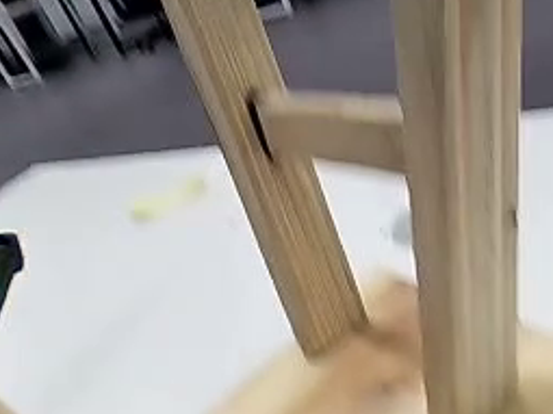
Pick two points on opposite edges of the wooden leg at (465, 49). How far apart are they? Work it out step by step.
True span: about 3.4 cm
Edge pixels: (397, 49), (519, 49)
Span in pixels = 519 - 397 = 122 px
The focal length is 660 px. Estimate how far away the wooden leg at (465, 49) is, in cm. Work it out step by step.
Distance from the camera = focal length * true span / span in pixels = 660 * 3.4 / 122 = 18.4 cm
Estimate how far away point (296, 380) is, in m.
0.312
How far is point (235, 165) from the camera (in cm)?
27.8
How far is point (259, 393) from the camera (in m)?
0.314
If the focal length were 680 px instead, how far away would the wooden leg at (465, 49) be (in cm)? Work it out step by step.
Distance from the camera = focal length * true span / span in pixels = 680 * 3.4 / 122 = 19.0 cm
